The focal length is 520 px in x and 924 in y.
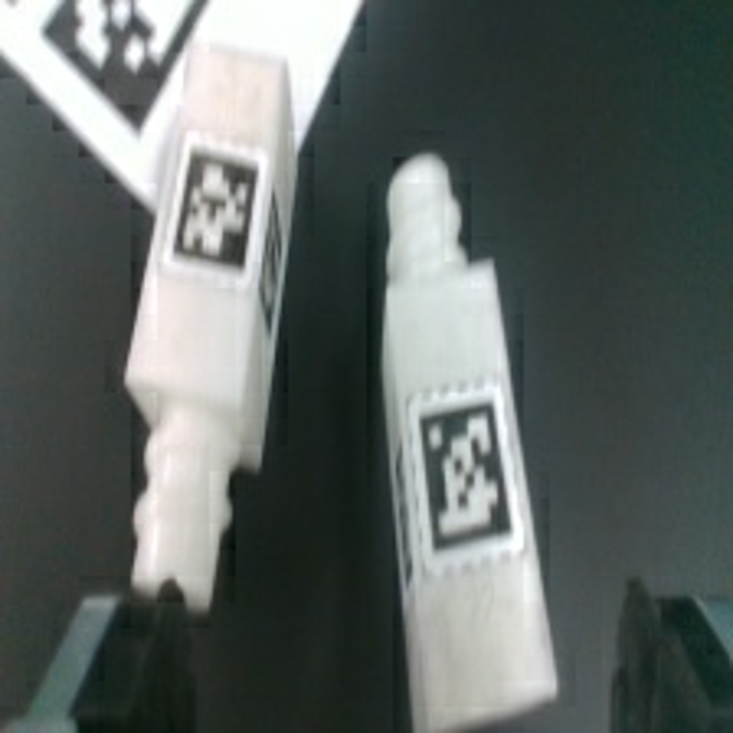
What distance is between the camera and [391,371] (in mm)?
141

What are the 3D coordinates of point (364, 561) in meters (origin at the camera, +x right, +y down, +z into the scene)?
(-0.002, 0.034, 0.154)

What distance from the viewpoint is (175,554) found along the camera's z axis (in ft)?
0.426

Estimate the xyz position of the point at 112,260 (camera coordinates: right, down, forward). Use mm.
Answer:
(-87, -19, 174)

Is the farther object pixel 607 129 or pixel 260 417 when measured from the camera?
pixel 607 129

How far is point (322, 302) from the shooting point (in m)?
0.172

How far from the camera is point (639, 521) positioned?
0.522 feet

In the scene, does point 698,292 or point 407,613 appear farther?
point 698,292

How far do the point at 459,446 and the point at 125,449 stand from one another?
0.333 feet

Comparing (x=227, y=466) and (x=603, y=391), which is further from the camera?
(x=603, y=391)

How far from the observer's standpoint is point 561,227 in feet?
0.598

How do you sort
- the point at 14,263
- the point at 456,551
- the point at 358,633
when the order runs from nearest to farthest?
1. the point at 456,551
2. the point at 358,633
3. the point at 14,263

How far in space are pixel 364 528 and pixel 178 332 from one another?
0.203 feet

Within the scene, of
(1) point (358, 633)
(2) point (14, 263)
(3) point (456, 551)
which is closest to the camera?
(3) point (456, 551)

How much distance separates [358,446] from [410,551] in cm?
3.8

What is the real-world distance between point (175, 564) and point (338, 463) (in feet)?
0.166

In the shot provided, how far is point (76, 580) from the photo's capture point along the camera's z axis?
0.150 m

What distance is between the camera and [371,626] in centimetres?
14.9

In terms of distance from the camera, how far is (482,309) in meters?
0.140

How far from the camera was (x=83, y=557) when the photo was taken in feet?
0.496

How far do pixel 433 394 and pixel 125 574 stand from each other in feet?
0.308

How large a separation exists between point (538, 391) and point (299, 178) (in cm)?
9.1

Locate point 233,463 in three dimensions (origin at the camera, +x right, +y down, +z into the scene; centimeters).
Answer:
(-3.9, 1.6, 14.5)
